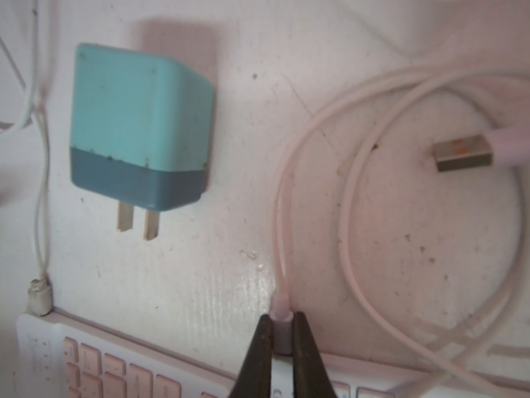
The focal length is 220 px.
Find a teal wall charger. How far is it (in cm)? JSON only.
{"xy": [139, 127], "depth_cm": 7.1}
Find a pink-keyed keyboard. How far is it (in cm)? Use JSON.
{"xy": [80, 365], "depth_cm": 12.9}
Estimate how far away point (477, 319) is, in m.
0.080
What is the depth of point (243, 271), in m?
0.099
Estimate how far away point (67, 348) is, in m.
0.128
